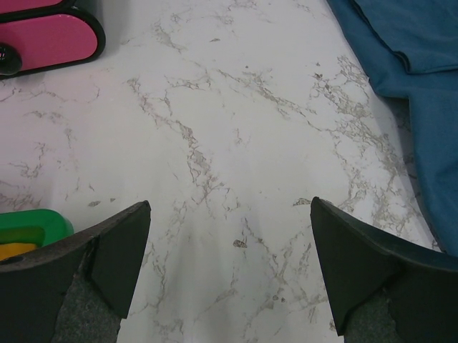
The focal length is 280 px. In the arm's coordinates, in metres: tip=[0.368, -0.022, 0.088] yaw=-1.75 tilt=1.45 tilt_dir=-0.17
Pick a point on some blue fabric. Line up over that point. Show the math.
Blue fabric: pixel (431, 93)
Going straight down, the gripper lands at: (234, 250)
Gap right in the image ≈ 0.174 m
Gap up in the image ≈ 0.124 m
Image right, in the arm's axes = (cos(yaw), sin(yaw)) = (cos(-1.75), sin(-1.75)) = (-0.178, -0.984)
Image up, in the arm's axes = (-sin(yaw), cos(yaw)) = (0.984, -0.178)
Move = gap right × image right + gap up × image up = 0.174 × (-0.178, -0.984) + 0.124 × (0.984, -0.178) = (0.091, -0.193) m
Goal = tip + move = (0.368, -0.022) + (0.091, -0.193) = (0.459, -0.215) m
Length of the move = √(0.091² + (-0.193)²) = 0.213 m
Already lined up (within 0.02 m)? 0.213 ≥ 0.02, so no
